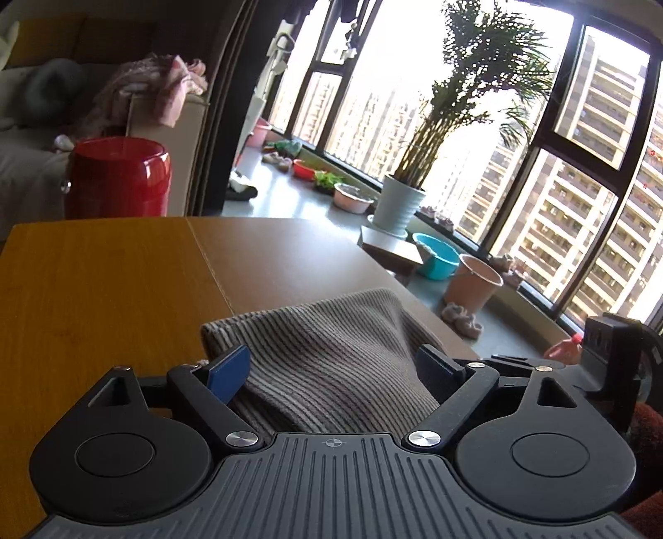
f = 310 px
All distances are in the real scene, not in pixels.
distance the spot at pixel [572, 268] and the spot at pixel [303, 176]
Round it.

about 8 ft

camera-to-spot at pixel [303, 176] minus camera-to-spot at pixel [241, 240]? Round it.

about 8 ft

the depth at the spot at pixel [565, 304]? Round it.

about 5 ft

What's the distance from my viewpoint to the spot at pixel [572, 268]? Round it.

about 5 ft

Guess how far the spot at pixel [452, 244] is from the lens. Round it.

about 7 ft

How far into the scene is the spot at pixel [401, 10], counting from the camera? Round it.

about 7 ft

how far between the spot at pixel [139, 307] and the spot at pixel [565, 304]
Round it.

about 7 ft

